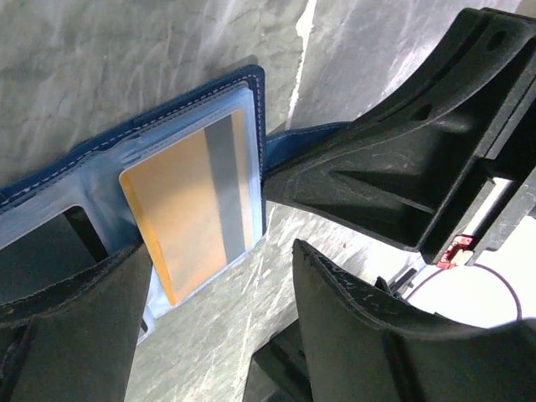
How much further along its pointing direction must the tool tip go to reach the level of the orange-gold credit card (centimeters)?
1.5 centimetres
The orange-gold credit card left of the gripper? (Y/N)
Y
